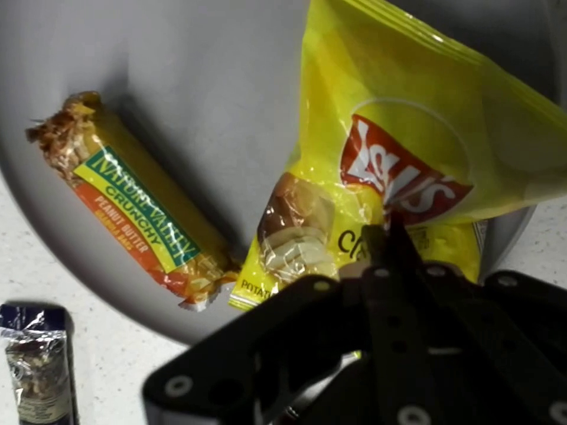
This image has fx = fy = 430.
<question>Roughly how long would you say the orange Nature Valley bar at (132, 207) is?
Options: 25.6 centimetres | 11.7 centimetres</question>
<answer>11.7 centimetres</answer>
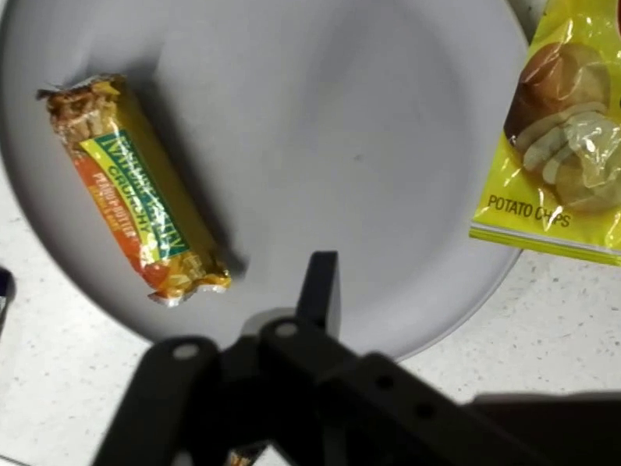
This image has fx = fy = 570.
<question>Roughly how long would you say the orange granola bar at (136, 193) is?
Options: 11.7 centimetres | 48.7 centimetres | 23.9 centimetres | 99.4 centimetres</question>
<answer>11.7 centimetres</answer>
